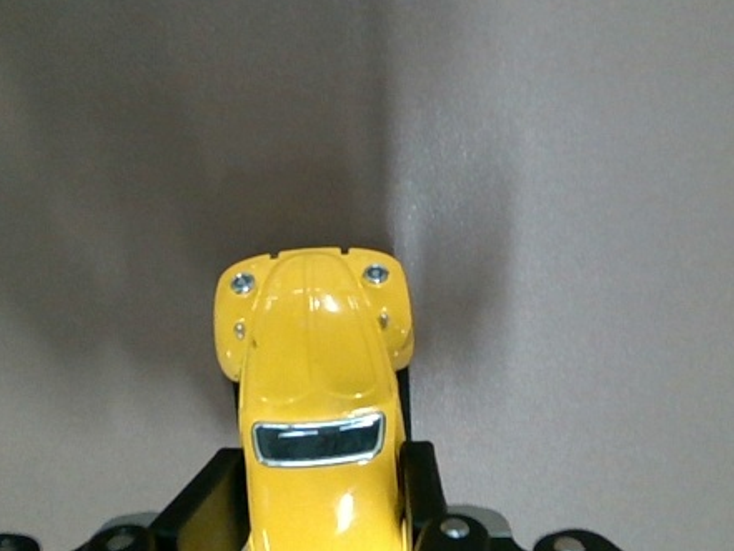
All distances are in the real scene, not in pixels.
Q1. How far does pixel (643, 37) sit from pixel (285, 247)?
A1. 0.101 m.

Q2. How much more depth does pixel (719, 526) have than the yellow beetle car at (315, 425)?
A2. 0.056 m.

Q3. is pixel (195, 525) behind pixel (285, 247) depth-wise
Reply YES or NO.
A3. NO.

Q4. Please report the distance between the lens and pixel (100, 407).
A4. 0.173 m.

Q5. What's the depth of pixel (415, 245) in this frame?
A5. 0.164 m.

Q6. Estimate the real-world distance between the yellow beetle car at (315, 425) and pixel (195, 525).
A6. 0.030 m.

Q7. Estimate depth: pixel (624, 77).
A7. 0.154 m.

